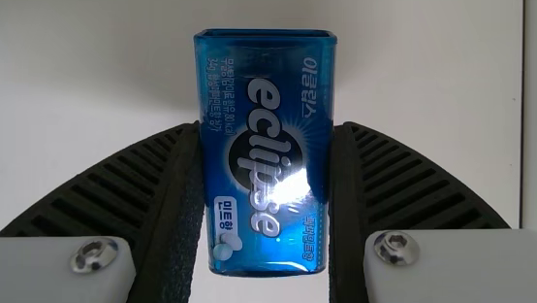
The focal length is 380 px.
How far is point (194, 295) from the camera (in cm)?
17.4
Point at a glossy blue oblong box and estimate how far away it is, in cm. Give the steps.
Position in the image: (265, 241)
Edges: (204, 152), (329, 152)
Apparent span = 329 - 204 = 125 px
Actual span ~ 3.5 cm
Distance = focal length * actual span / apparent span = 380 * 3.5 / 125 = 10.6 cm
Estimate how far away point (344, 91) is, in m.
0.166
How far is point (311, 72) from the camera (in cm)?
10.1
